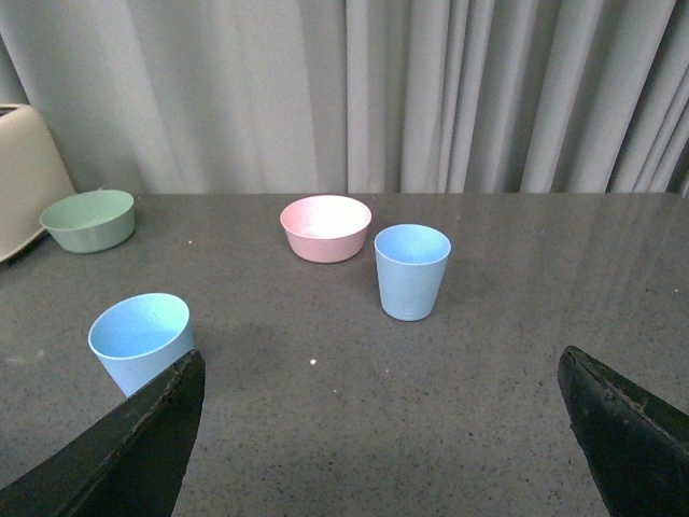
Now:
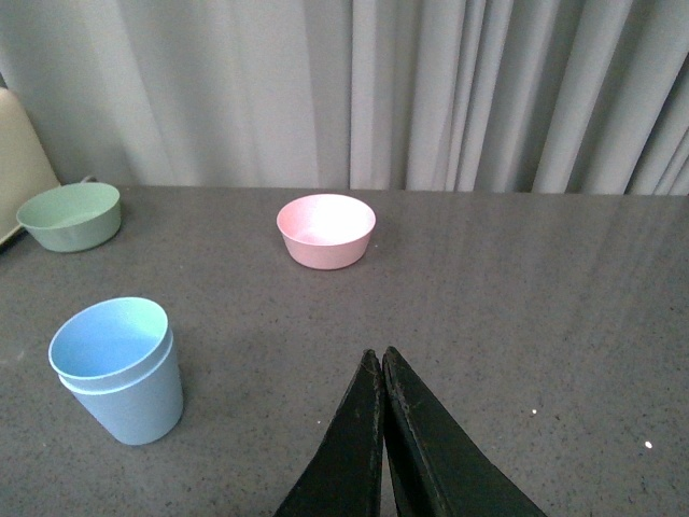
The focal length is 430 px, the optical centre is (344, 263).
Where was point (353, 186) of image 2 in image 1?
[351, 191]
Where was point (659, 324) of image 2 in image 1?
[636, 303]
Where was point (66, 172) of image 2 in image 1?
[82, 183]
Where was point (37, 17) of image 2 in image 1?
[58, 41]
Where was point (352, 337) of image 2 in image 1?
[351, 320]
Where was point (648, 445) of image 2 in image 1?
hidden
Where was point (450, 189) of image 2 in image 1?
[442, 190]
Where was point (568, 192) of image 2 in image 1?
[553, 191]
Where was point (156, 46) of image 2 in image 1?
[167, 64]
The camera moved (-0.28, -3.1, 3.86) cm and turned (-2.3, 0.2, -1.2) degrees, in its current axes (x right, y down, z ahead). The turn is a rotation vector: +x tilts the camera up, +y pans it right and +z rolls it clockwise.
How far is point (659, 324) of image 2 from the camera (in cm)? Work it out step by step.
Match in image 1: (636, 303)
Lens distortion: small
Corrected for the turn = (636, 303) rotated by (2.3, -0.2, 1.2) degrees = (632, 292)
Shift in y = 292 - 324 = -32 px
Pixels from centre = 292 - 263 = 29 px
Depth = (focal length × move down - pixels from centre × move ahead) / shift = (430 × (-3.1) - 29 × 3.86) / (-32) = (-1333 - 111.94) / (-32) = -1444.94 / (-32) = 45.2 cm
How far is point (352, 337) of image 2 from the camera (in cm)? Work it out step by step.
Match in image 1: (351, 320)
Lens distortion: small
Corrected for the turn = (351, 320) rotated by (2.3, -0.2, 1.2) degrees = (348, 303)
Shift in y = 303 - 337 = -34 px
Pixels from centre = 303 - 263 = 40 px
Depth = (focal length × move down - pixels from centre × move ahead) / shift = (430 × (-3.1) - 40 × 3.86) / (-34) = (-1333 - 154.4) / (-34) = -1487.4 / (-34) = 43.7 cm
